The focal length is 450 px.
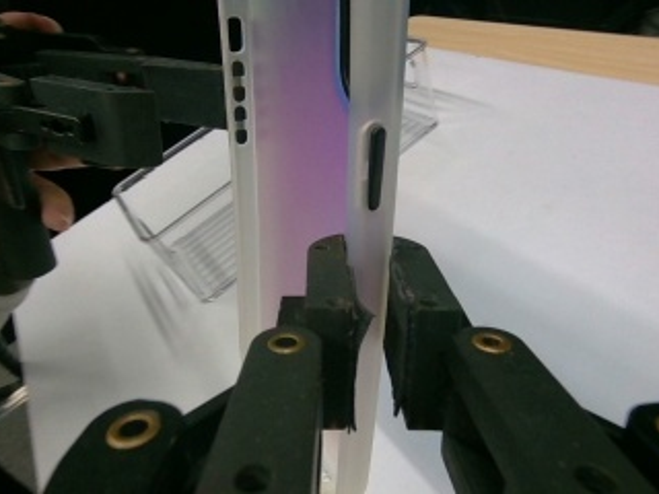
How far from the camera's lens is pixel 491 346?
7.1cm

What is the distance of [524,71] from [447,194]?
0.541ft

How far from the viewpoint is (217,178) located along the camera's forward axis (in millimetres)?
447

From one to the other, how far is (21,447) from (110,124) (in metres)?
0.34

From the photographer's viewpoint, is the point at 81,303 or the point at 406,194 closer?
the point at 406,194

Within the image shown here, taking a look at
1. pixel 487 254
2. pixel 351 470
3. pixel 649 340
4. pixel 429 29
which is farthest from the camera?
pixel 429 29

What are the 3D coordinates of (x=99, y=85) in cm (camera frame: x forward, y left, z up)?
(13.4, 7.0, 4.9)

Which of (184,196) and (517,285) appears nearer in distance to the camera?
(517,285)

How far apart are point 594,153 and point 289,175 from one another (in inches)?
10.54

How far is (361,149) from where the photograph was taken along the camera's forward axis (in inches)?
2.87

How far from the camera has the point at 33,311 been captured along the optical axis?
1.301ft

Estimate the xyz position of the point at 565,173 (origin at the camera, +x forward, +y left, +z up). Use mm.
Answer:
(301, -159, 49)

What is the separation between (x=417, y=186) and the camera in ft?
1.12

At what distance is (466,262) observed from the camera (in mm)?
280

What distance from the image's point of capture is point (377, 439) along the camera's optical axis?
22.4 cm

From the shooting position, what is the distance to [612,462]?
49 mm

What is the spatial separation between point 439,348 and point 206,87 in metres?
0.12
